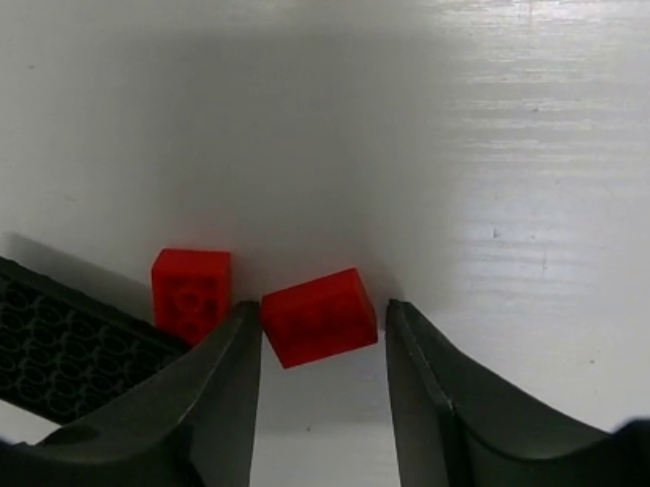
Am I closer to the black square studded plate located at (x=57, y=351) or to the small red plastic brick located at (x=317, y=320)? The small red plastic brick.
